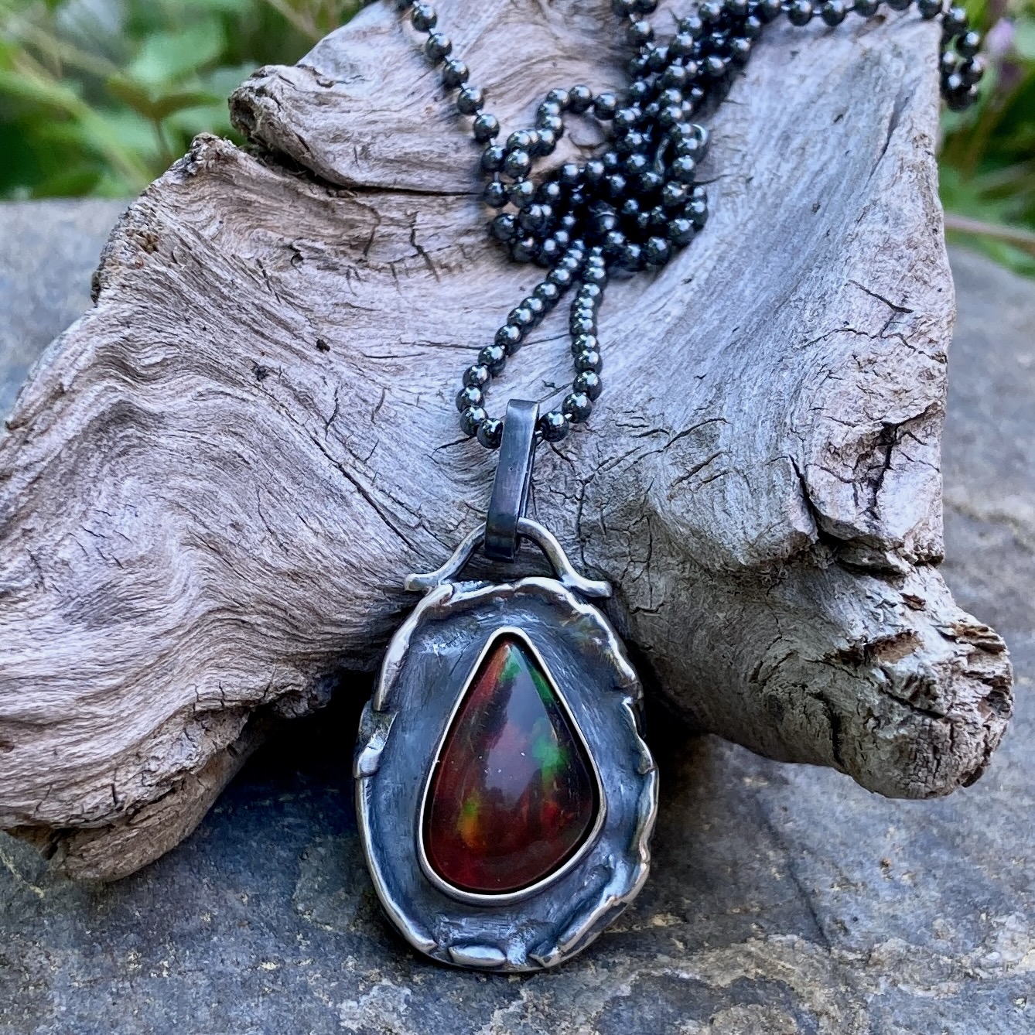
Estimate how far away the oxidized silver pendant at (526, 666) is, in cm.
10.4
